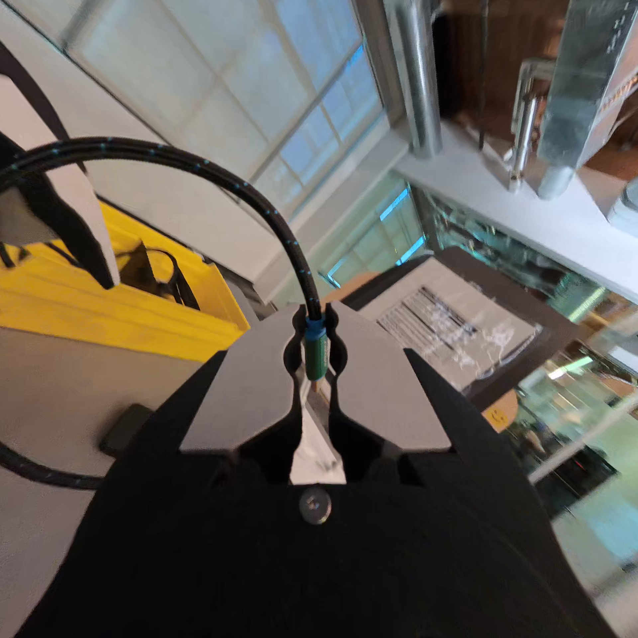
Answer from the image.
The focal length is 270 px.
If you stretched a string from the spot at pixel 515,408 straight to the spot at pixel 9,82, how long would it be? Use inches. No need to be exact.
about 21 in
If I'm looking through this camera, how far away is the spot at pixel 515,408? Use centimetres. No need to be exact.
about 37 cm
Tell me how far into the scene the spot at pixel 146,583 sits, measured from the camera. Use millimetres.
about 41 mm
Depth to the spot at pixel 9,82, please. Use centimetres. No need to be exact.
about 11 cm
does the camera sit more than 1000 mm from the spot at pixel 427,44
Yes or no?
yes
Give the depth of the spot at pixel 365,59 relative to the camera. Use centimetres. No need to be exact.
about 281 cm
